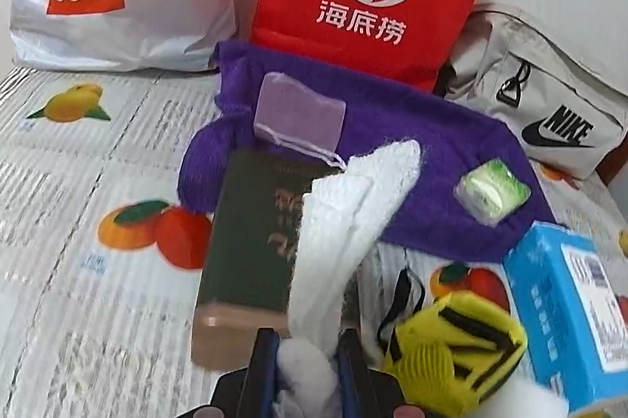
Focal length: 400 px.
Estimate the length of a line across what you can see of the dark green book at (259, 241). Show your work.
Actual size ≈ 13.1 cm
Edges: (218, 371), (286, 157)
Apparent size = sqrt((286 - 218)^2 + (371 - 157)^2) = 225 px
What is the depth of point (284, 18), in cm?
37.9
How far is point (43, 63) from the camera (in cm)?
32.4
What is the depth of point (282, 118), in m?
0.353
